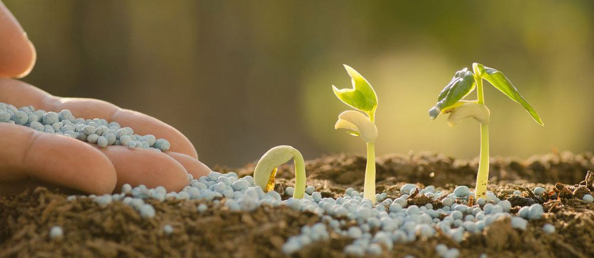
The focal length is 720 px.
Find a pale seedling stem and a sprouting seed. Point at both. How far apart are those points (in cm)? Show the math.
Pale seedling stem: at (483, 142), depth ~ 27.9 cm
Sprouting seed: at (360, 122), depth ~ 27.5 cm
Difference across the image ~ 4.9 cm
Depth difference = 27.9 - 27.5 = 0.4 cm
Distance = sqrt(difference across the image**2 + depth difference**2) = sqrt(4.9**2 + 0.4**2) = 4.9 cm
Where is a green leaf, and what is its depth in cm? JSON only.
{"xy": [508, 90], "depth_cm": 27.3}
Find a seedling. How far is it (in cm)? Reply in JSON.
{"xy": [476, 109], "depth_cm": 27.2}
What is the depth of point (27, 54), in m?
0.338
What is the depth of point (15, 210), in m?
0.242
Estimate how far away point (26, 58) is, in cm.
33.8
